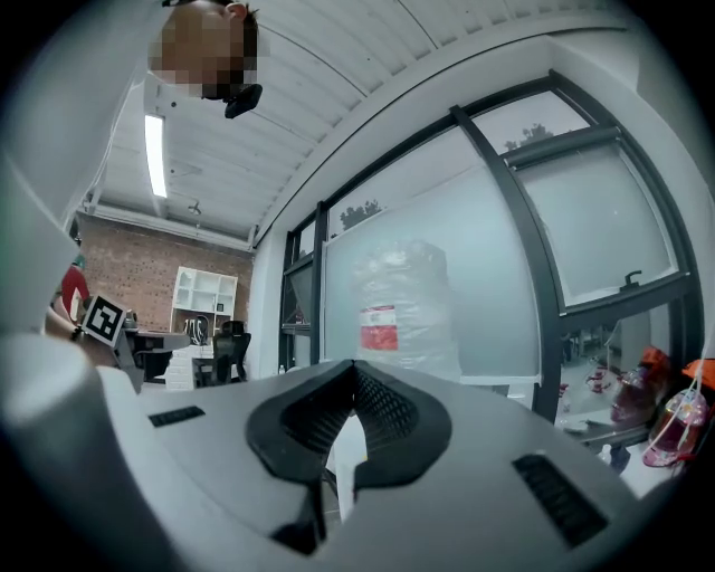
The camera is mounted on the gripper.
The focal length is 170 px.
From where this photo was taken, how far away is the spot at pixel (220, 282), in feet?
approx. 7.7 feet

Which is closer to where the photo was taken from, the spot at pixel (261, 254) or the spot at pixel (349, 312)?
the spot at pixel (349, 312)

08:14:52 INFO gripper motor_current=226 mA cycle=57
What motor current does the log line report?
226 mA

I'd like the distance from the camera to the bottle located at (401, 308). Measure in feet.
approx. 1.2 feet

In the actual world, the bottle located at (401, 308) is how far from the spot at pixel (322, 150), in feet?
approx. 5.8 feet

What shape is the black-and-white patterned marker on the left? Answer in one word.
Square

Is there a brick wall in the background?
Yes, on the left.

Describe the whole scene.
A fisheye view looks past a gripper with black, textured fingers into a room with large dark-framed windows and a white ceiling. A bulky item wrapped in clear plastic with a red and white label is near the windows, and a person with a blurred face is at the top left. Office chairs, white shelves and a brick wall are in the background.

